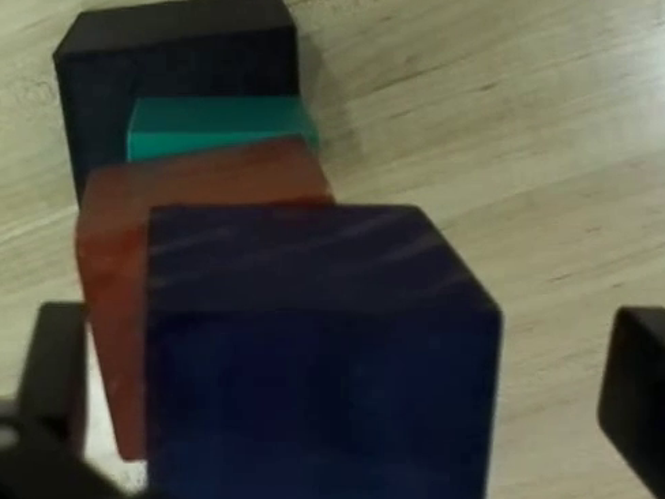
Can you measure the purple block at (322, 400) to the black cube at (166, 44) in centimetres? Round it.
Around 15 centimeters.
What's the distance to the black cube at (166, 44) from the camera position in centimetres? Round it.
Around 26 centimeters.
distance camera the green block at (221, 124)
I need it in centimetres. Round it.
Around 24 centimeters.
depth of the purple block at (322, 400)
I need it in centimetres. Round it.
Around 14 centimeters.
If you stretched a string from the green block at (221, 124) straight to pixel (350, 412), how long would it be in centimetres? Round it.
Around 12 centimeters.
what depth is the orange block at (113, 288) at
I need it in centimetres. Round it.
Around 18 centimeters.
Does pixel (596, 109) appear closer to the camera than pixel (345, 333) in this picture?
No.
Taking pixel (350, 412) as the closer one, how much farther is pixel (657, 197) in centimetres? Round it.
Around 23 centimeters.
